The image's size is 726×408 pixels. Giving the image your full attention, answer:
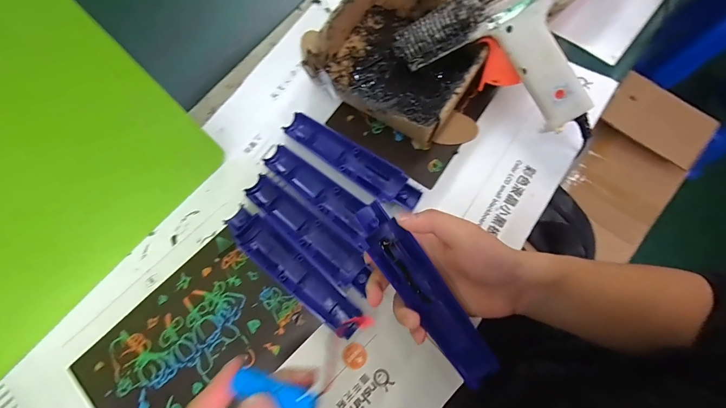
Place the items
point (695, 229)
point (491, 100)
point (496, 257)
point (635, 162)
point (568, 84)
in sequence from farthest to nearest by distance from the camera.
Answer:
point (695, 229)
point (635, 162)
point (491, 100)
point (568, 84)
point (496, 257)

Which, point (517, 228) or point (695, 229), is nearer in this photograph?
point (517, 228)

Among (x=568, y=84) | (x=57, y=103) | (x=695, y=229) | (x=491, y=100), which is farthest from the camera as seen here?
(x=695, y=229)

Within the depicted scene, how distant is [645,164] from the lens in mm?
768

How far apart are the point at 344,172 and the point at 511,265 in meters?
0.19

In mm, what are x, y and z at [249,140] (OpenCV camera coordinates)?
(-131, -73, 398)

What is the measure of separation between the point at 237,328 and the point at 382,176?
0.21 meters

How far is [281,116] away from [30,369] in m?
0.35

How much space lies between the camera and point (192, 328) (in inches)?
13.42

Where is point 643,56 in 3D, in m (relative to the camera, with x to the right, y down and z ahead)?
(0.821, -0.432, 1.007)

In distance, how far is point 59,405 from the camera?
1.062 feet

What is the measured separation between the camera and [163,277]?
355 mm

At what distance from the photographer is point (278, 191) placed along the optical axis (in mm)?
370

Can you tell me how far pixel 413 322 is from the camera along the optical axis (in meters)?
0.27

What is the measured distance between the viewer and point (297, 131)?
1.275ft

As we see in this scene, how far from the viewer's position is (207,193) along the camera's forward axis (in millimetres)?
378

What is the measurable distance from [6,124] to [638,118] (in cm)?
119.6

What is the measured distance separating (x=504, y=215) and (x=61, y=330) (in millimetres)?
468

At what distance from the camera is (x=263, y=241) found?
1.179 feet

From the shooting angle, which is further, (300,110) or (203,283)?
(300,110)

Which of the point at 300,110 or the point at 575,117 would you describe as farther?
the point at 300,110

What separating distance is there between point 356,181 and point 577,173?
2.247ft

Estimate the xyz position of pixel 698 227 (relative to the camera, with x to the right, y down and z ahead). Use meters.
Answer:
(1.023, 0.072, 1.050)
